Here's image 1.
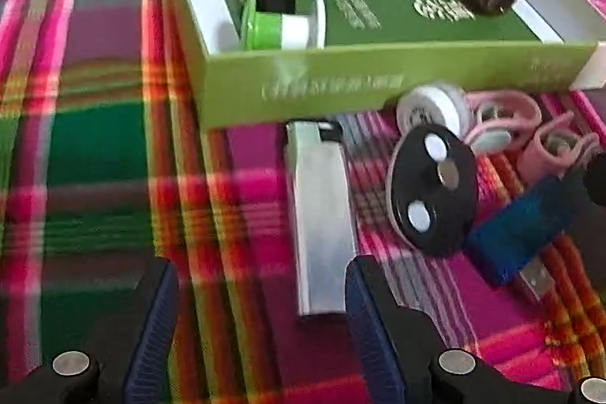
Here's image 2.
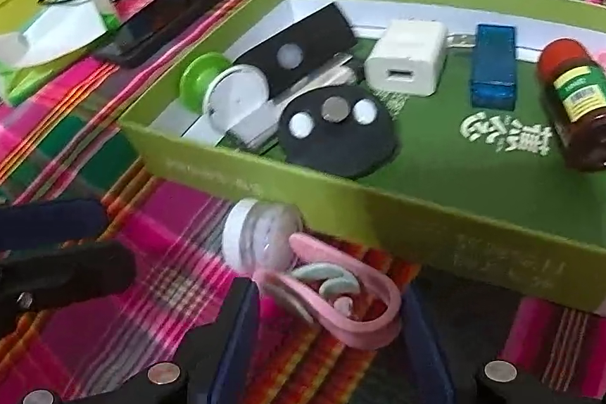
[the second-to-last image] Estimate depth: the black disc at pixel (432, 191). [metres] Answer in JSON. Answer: {"value_m": 0.153}
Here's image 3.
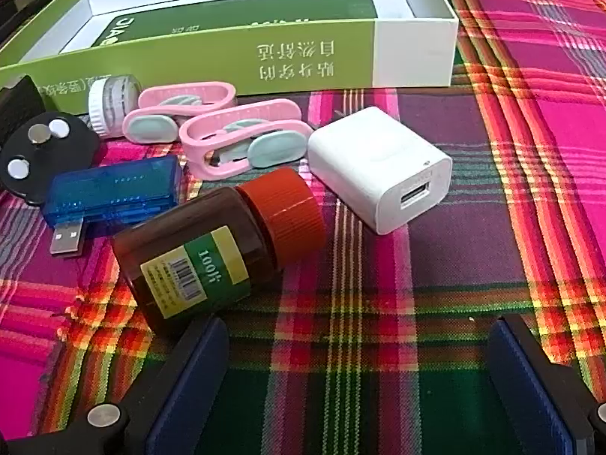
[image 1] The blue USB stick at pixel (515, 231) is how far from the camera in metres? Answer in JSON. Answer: {"value_m": 0.149}
